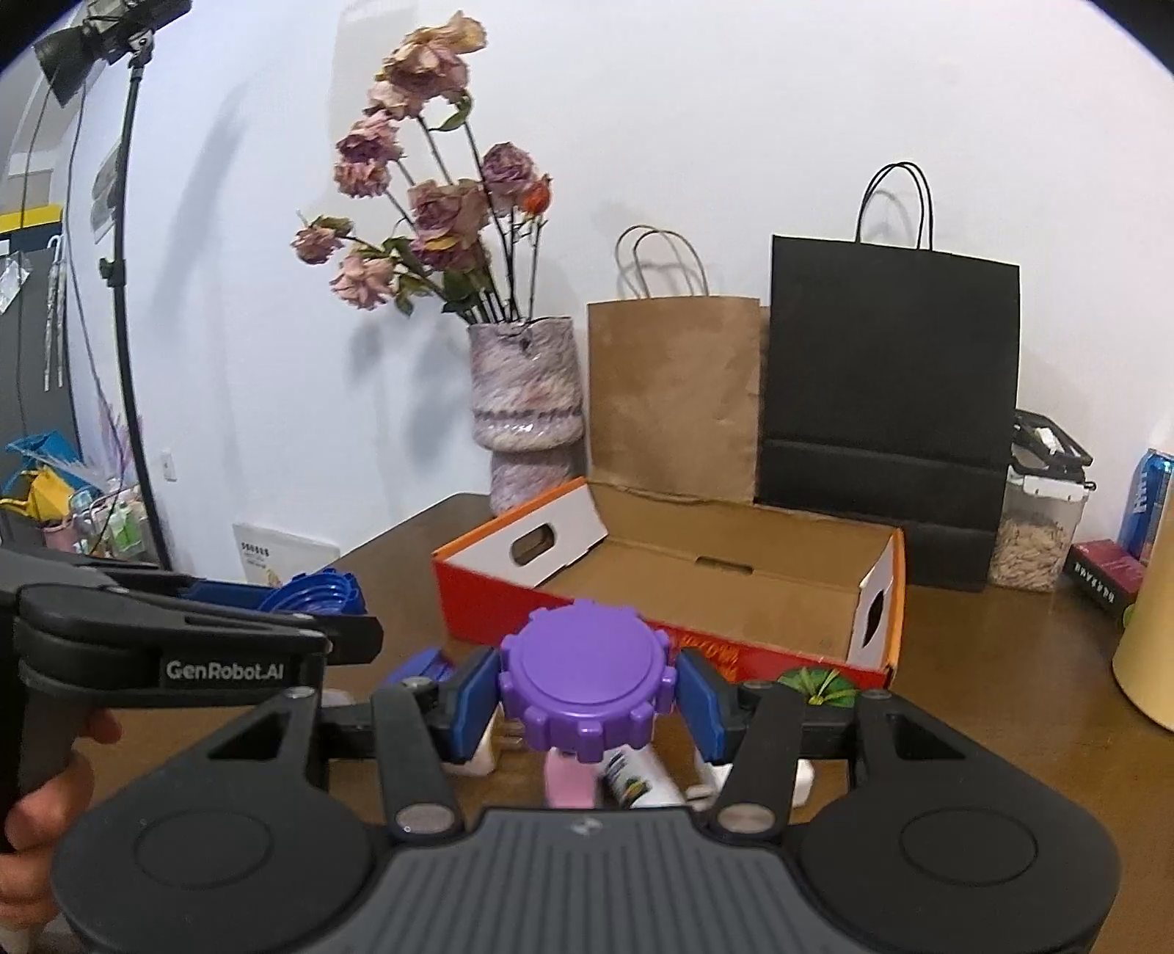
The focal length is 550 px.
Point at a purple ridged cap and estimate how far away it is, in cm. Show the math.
Pixel: (588, 677)
Edges: (503, 699), (667, 663)
Size in pixels = √((667 - 503)² + (699 - 663)²) = 168 px
Physical size ≈ 4.1 cm
Distance = focal length × physical size / size in pixels = 550 × 4.1 / 168 = 13.4 cm
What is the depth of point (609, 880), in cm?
4.6
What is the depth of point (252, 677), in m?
0.103
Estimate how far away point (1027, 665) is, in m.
0.325
